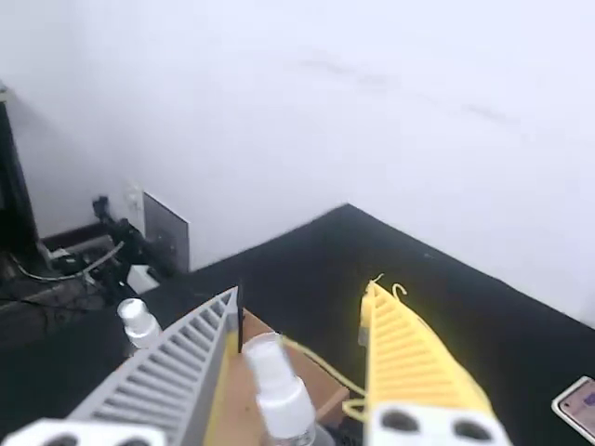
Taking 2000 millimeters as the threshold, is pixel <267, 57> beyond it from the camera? no
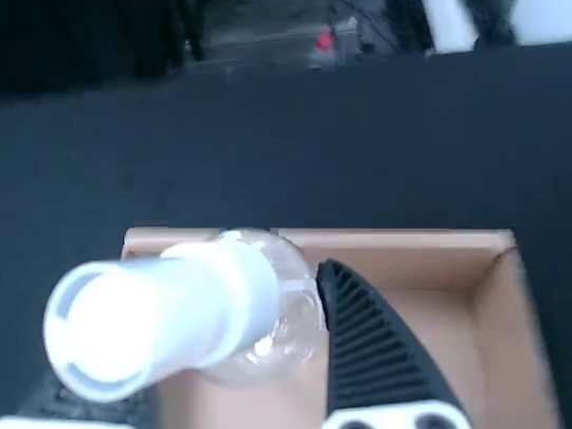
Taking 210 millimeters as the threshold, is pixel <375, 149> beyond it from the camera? yes
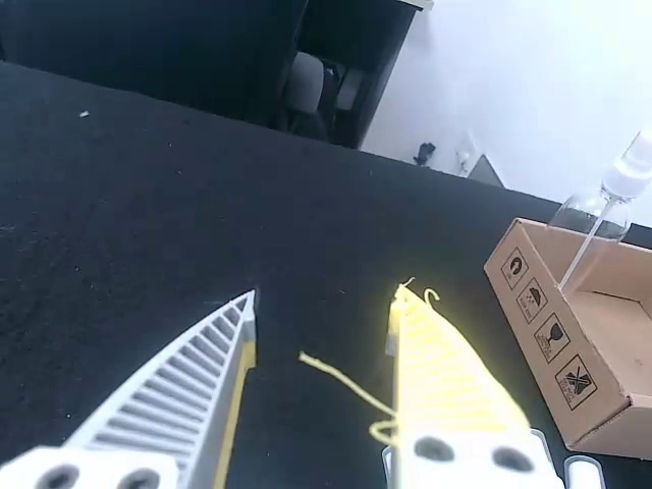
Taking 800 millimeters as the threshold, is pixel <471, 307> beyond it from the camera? no
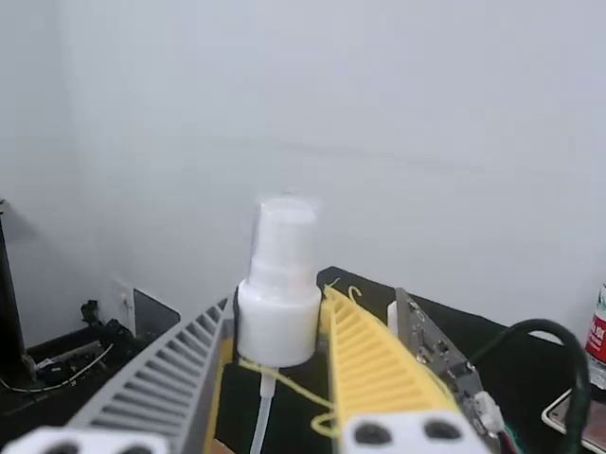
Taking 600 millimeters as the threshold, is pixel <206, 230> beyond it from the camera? yes
